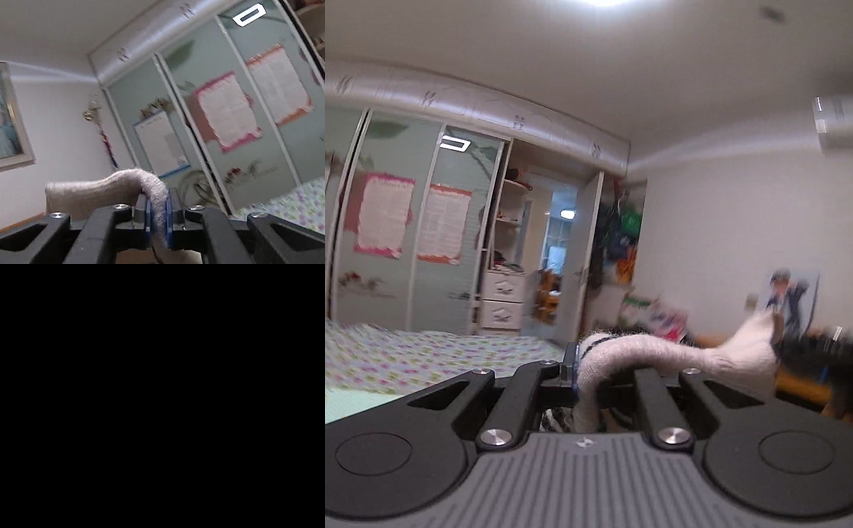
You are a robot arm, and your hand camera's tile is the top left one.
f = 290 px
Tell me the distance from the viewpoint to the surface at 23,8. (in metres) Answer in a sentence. From the look of it, the surface at 23,8 is 2.07 m from the camera.
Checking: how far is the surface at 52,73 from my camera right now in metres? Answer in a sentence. The z-distance from the camera to the surface at 52,73 is 2.60 m.
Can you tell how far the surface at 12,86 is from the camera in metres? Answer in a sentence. The surface at 12,86 appears at a camera distance of 2.14 m.
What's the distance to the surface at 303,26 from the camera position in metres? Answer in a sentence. The surface at 303,26 lies at roughly 2.23 m from the camera.
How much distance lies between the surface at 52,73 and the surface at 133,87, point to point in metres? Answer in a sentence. The estimated distance from the surface at 133,87 to the surface at 52,73 is 0.85 m.
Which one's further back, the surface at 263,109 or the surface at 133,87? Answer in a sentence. Of the surface at 263,109 and the surface at 133,87, the one farther from the camera is the surface at 133,87.
